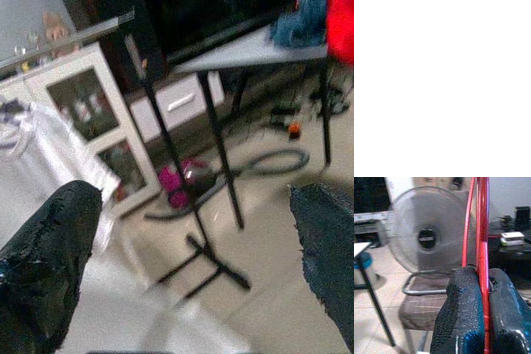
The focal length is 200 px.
Which has the lower depth value, the surface at (509, 237) or the surface at (448, 233)?
Answer: the surface at (448, 233)
Which has the lower depth value, the surface at (376, 299) or the surface at (402, 212)?
Answer: the surface at (402, 212)
Which has the lower depth value, the surface at (357, 253) or the surface at (367, 284)?
Answer: the surface at (357, 253)
Can you tell how far the surface at (402, 265) is from the camera?
Answer: 105.0 cm
